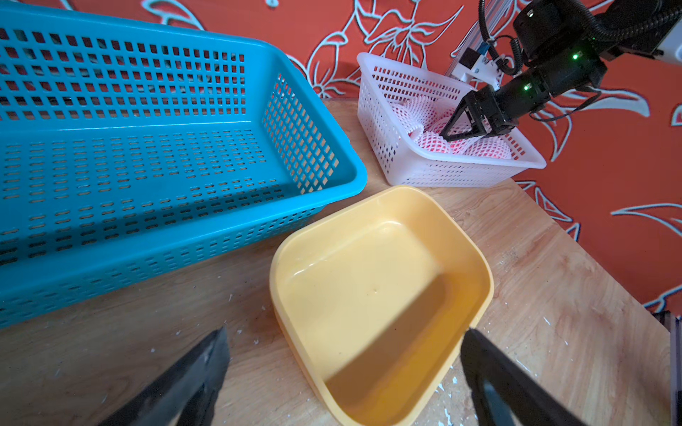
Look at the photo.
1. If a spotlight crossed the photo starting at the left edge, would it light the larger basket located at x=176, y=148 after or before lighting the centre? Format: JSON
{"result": "before"}
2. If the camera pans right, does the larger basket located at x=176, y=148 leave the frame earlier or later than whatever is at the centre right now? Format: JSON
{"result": "earlier"}
